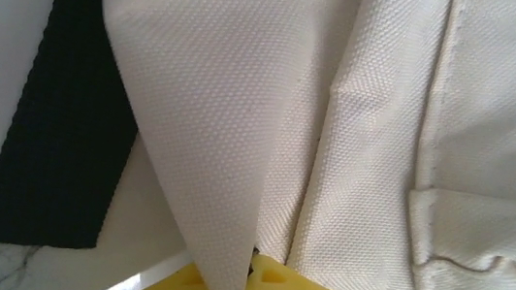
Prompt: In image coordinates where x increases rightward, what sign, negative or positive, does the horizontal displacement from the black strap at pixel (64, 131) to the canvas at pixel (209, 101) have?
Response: positive

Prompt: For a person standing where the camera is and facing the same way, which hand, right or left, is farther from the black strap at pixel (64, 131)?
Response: right

